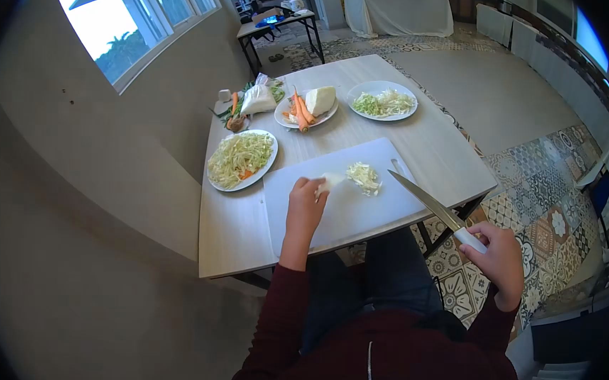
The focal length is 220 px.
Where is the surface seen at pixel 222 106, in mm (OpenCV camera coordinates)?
(-361, -374, 868)

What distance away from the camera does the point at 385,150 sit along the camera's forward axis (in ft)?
1.737

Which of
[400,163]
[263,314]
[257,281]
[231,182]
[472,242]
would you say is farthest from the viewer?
[257,281]

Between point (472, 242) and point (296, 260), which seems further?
point (296, 260)

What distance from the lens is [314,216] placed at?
389 mm

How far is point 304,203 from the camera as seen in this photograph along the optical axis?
1.273ft

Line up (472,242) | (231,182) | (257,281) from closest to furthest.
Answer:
(472,242) < (231,182) < (257,281)

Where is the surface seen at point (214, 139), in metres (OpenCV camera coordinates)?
(-0.332, -0.190, 0.742)

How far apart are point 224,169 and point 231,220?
14.3 centimetres

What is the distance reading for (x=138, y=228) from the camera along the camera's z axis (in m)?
0.513

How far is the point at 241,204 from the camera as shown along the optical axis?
1.809ft

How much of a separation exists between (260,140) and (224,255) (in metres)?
0.335

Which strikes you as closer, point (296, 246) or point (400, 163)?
point (296, 246)

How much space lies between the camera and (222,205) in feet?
1.857

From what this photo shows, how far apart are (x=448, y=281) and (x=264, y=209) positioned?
1.024m

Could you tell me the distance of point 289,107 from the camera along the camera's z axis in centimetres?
69.9

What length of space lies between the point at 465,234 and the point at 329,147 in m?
0.406

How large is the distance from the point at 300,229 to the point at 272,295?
0.140 meters

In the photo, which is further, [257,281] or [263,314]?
[257,281]

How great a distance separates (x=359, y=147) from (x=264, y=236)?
330 millimetres

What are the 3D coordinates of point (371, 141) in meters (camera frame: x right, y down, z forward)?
(0.181, -0.131, 0.559)

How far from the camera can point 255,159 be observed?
57.3cm

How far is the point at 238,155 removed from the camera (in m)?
0.561
